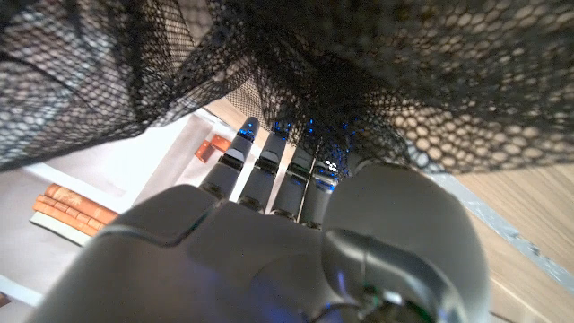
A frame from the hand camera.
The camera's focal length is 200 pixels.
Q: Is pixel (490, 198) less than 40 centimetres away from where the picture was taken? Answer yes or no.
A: yes
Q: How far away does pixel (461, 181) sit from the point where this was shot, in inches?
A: roughly 6.1 inches
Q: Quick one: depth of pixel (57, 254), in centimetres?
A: roughly 31.1 centimetres
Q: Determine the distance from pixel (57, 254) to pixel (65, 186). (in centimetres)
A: roughly 9.8 centimetres
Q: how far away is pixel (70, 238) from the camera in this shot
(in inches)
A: roughly 12.5 inches
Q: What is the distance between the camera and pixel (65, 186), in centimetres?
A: roughly 32.3 centimetres
